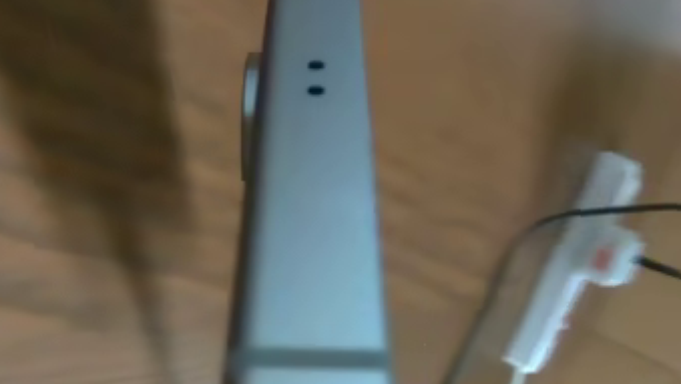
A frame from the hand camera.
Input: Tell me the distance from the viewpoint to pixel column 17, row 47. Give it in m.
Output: roughly 0.130 m
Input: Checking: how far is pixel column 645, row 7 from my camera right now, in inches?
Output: roughly 20.1 in
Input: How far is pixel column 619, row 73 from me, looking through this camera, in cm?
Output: roughly 52.9 cm
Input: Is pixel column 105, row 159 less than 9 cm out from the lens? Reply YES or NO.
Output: NO
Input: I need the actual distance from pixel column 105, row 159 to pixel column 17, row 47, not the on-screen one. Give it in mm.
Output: roughly 36 mm
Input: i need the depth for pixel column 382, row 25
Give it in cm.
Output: roughly 23.4 cm
